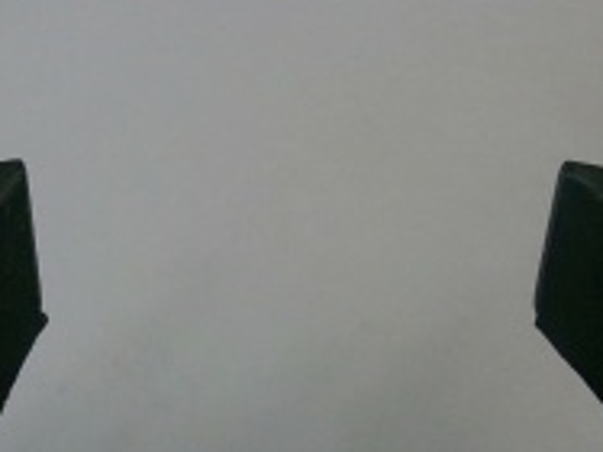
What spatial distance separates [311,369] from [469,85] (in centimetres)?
13.9

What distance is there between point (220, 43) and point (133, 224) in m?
0.108

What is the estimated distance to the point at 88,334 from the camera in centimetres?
18.2

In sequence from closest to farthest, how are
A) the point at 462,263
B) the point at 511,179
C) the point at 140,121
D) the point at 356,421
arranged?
the point at 356,421 < the point at 462,263 < the point at 511,179 < the point at 140,121

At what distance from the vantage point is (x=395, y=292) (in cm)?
19.4

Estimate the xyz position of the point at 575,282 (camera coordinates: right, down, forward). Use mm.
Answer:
(38, 8, 102)

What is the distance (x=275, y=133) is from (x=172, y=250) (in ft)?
0.206

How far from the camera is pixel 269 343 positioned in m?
0.181

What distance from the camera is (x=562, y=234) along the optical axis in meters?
0.104

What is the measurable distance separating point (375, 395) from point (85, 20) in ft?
0.706

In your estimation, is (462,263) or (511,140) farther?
(511,140)

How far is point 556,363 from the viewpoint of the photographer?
0.178m

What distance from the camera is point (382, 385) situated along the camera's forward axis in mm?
172

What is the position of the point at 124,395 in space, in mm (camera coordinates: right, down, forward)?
(-44, 42, 169)

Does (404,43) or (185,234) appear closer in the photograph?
(185,234)

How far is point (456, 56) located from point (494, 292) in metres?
0.120

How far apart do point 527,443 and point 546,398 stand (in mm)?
14

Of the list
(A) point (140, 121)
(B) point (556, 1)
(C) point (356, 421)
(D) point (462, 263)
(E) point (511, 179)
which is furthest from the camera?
(B) point (556, 1)

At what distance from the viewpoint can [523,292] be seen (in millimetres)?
194

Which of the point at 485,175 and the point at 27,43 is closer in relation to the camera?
the point at 485,175

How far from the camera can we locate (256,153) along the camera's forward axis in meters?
0.236

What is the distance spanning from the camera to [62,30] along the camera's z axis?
0.964ft

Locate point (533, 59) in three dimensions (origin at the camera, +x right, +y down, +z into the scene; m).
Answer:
(0.088, -0.064, 0.278)
